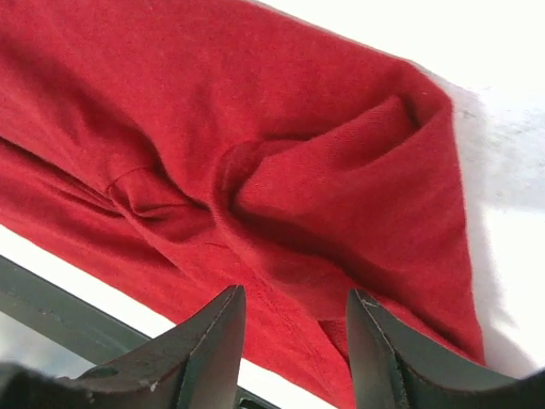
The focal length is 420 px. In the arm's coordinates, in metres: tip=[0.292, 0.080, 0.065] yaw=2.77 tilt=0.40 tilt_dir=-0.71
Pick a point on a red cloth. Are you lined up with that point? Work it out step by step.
Red cloth: pixel (190, 144)
Spot straight below the gripper: (311, 267)
Gap right in the picture ≈ -0.069 m
Gap up in the picture ≈ 0.021 m
Picture right, in the arm's axes = (cos(yaw), sin(yaw)) = (cos(2.77), sin(2.77)) = (-0.932, 0.363)
Picture up, in the arm's axes = (-sin(yaw), cos(yaw)) = (-0.363, -0.932)
Move = gap right · picture right + gap up · picture up = -0.069 · (-0.932, 0.363) + 0.021 · (-0.363, -0.932) = (0.057, -0.045) m
Goal = tip + move = (0.292, 0.080) + (0.057, -0.045) = (0.349, 0.035) m
Distance to move = √(0.057² + (-0.045)²) = 0.073 m
Lined up (within 0.02 m)? 0.073 ≥ 0.02, so no
